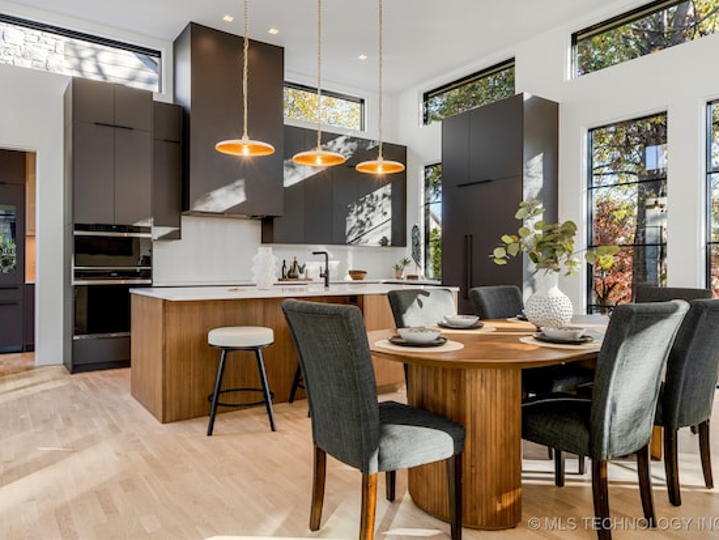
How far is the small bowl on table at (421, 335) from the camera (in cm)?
214.6
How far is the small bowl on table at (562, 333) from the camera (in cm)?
227.0
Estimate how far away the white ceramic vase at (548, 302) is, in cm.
253.7
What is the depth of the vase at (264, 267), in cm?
396.5
